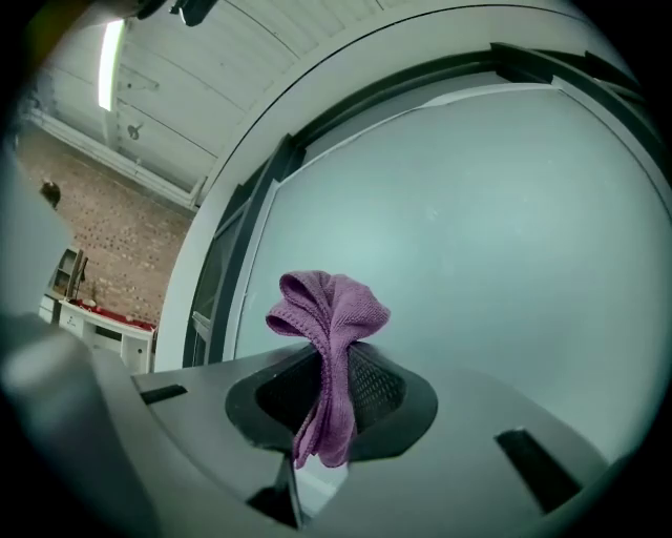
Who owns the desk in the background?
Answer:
Can't tell from the photo.
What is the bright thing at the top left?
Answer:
It is a long ceiling light.
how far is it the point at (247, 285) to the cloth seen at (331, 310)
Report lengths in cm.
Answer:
74.8cm
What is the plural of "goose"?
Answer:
Geese
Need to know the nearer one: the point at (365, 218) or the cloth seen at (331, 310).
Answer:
the cloth seen at (331, 310)
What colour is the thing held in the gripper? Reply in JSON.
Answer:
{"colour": "purple"}
